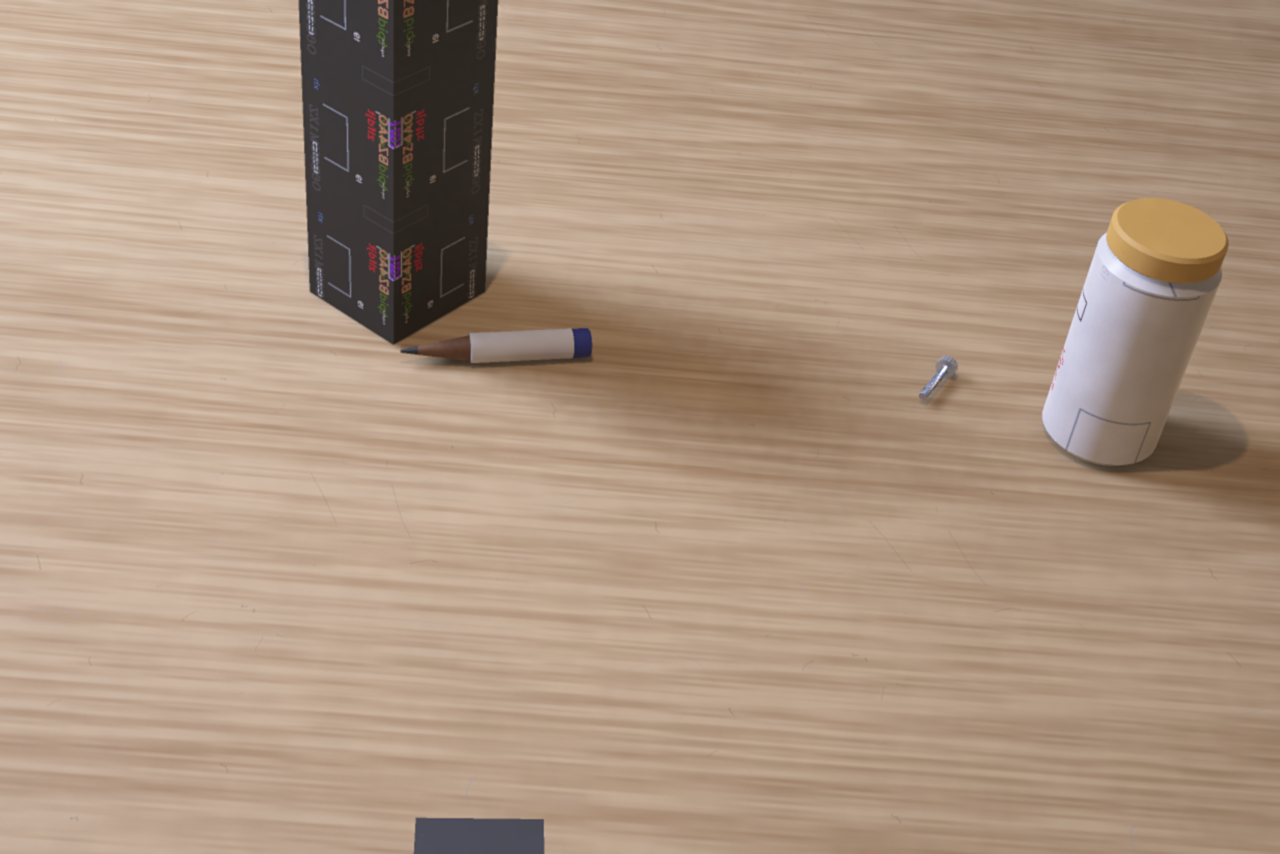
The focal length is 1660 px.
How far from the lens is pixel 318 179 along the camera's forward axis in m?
0.891

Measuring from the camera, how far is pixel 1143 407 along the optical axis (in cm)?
86.5

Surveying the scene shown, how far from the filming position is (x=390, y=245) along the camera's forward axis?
87.6 cm

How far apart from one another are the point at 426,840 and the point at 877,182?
2.049ft

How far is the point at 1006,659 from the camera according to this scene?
0.782 meters

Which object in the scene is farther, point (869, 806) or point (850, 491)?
point (850, 491)

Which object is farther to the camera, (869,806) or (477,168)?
(477,168)

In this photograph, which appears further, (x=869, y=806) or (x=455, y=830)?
(x=869, y=806)

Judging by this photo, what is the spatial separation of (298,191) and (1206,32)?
74.8 centimetres

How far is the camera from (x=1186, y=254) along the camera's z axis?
2.665 feet

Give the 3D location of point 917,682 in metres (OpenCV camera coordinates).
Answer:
(0.128, 0.118, 0.765)

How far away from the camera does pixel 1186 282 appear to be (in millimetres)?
817

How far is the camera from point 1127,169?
45.14 inches

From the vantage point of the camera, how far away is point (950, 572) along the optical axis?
82.3 cm

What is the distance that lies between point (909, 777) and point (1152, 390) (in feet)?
0.865

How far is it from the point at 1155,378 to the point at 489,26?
0.386m

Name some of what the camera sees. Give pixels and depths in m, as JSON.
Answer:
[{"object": "jar", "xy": [1134, 330], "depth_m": 0.836}, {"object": "marker", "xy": [511, 346], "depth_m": 0.906}]

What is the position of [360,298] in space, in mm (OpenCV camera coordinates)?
(-154, -71, 917)
